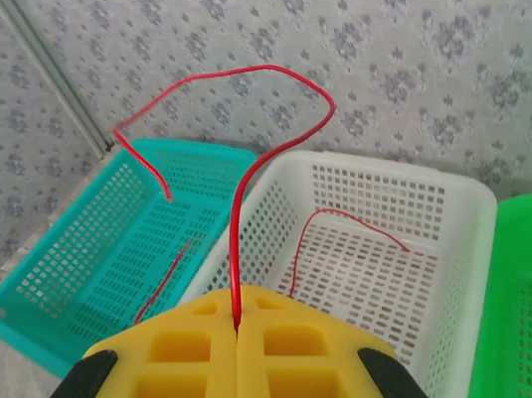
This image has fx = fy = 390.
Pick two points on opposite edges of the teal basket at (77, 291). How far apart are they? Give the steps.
Real span ≈ 35.9 cm
Opposite edges: (30, 357), (221, 145)
Apparent span = √((221 − 30)² + (357 − 145)²) = 285 px
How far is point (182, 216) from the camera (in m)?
0.651
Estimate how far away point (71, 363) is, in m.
0.408
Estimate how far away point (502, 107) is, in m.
0.442
